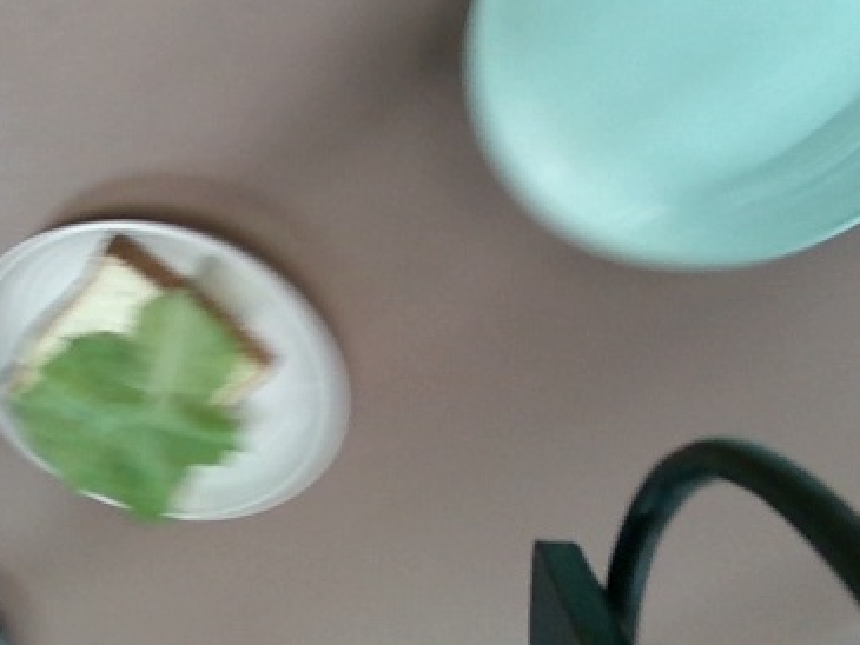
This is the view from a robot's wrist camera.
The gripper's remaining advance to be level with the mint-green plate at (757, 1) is 21 centimetres.
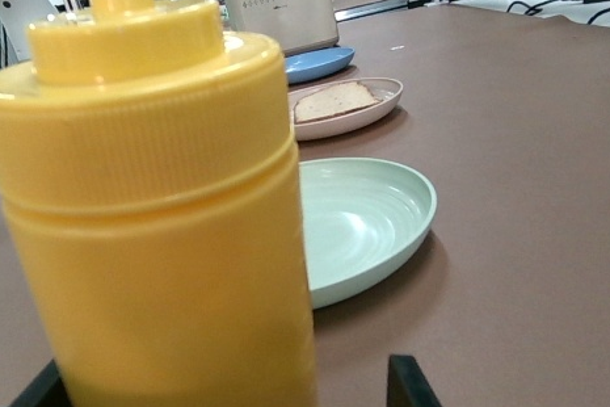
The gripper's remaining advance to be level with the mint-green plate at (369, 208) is 22 centimetres.
